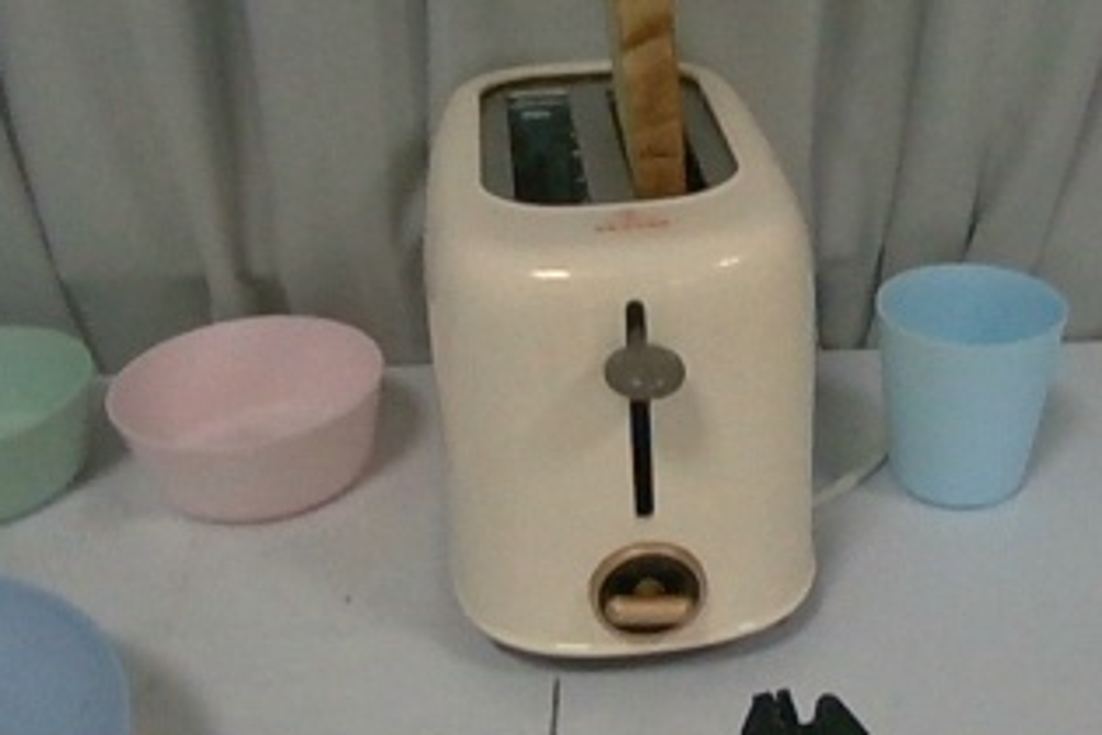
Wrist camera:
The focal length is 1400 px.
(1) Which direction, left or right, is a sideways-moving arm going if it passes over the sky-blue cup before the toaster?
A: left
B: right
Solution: A
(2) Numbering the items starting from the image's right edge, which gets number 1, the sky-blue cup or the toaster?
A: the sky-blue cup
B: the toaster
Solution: A
